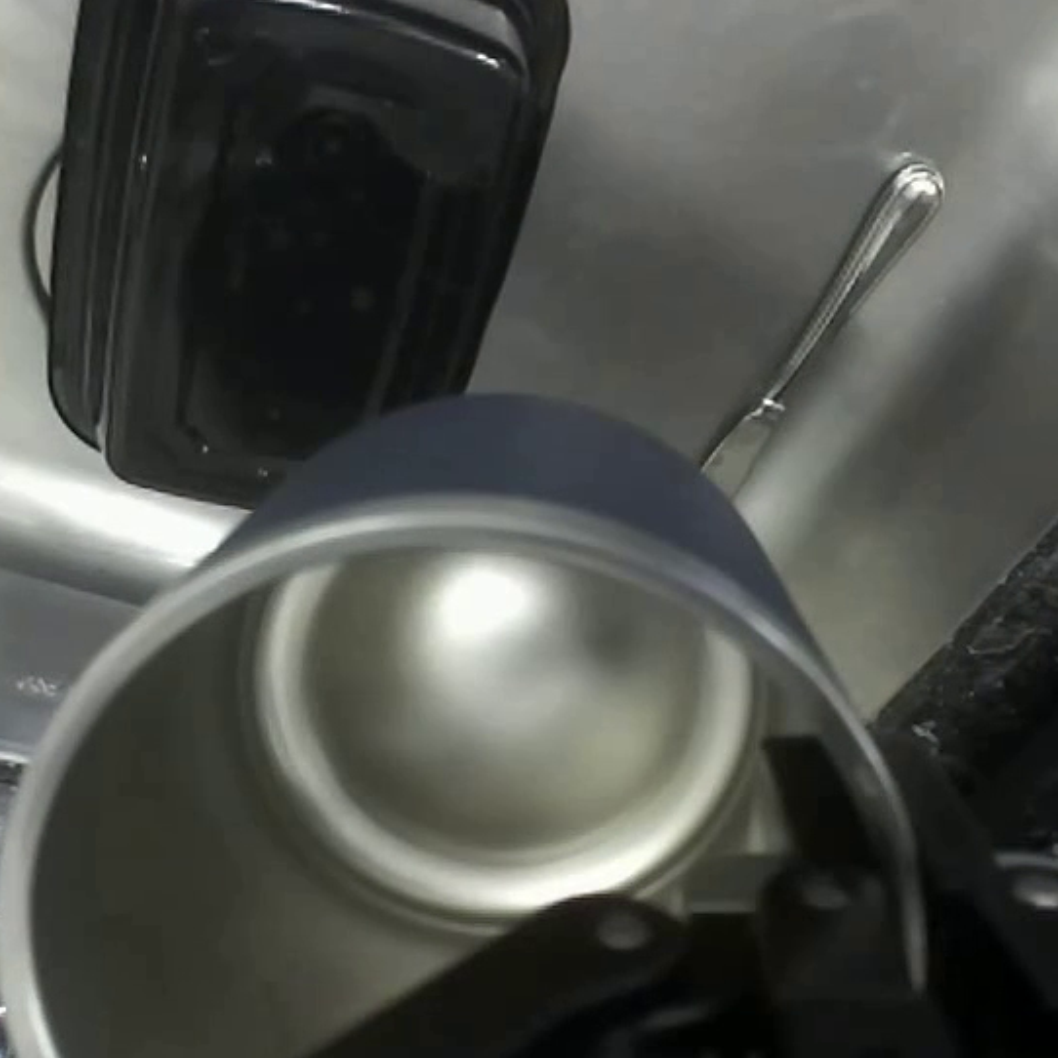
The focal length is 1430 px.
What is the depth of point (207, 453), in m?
0.51
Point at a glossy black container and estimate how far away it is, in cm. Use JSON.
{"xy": [309, 86], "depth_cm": 40.8}
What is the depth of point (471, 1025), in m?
0.11
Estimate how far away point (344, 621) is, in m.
0.22
